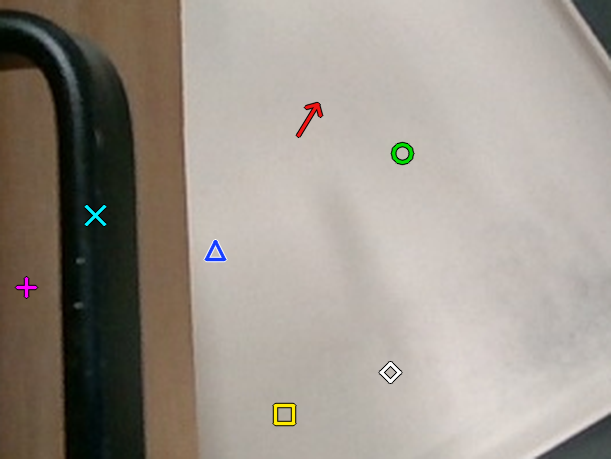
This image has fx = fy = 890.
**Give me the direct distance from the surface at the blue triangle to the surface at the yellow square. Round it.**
Roughly 8 centimetres

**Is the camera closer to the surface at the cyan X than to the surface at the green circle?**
Yes

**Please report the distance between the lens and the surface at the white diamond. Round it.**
Roughly 39 centimetres

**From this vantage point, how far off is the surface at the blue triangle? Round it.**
Roughly 42 centimetres

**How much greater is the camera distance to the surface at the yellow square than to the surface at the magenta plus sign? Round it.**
Roughly 22 centimetres

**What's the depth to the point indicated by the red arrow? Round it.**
Roughly 40 centimetres

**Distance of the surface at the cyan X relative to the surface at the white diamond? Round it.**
Roughly 27 centimetres

